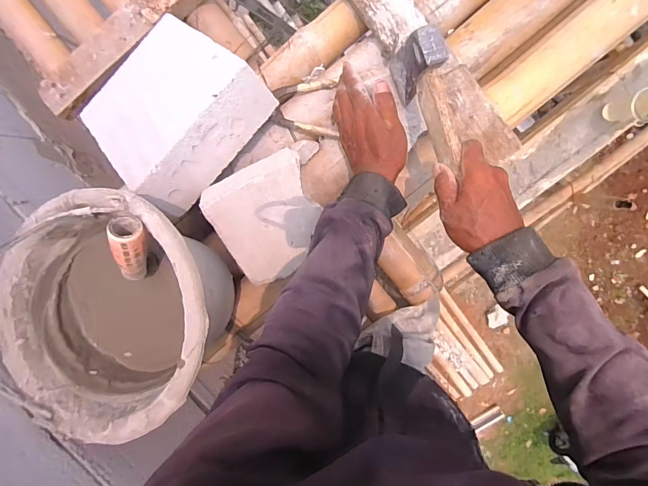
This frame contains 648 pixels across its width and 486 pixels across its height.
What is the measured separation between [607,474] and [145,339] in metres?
0.510

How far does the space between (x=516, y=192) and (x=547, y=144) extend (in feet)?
0.573

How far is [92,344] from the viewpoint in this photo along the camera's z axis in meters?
0.482

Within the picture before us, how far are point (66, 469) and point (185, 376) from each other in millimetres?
188

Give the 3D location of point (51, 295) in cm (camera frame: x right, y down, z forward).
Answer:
(-32.6, 6.2, 46.6)

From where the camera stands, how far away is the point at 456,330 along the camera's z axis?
227.4cm

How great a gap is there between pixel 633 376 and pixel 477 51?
16.42 inches

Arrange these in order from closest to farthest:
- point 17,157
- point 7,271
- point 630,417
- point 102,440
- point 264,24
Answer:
1. point 630,417
2. point 102,440
3. point 7,271
4. point 17,157
5. point 264,24

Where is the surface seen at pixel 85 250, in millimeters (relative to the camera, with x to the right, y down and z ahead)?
(-292, 9, 475)

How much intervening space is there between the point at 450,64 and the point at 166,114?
35.0 cm

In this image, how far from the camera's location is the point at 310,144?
51.7 centimetres

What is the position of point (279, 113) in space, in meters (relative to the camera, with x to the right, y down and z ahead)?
(-0.060, -0.180, 0.523)

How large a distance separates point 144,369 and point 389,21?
1.771 ft

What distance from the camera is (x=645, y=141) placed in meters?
2.150

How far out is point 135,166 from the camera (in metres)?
0.444

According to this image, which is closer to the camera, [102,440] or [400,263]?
[102,440]

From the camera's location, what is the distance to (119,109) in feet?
1.622

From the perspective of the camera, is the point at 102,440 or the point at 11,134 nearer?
the point at 102,440

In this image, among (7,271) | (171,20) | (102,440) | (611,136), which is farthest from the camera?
(611,136)

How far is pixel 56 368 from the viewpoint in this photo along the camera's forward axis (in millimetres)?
447

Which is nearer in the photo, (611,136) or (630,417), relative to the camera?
(630,417)

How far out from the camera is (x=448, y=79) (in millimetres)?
461

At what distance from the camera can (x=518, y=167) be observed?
1.175 meters
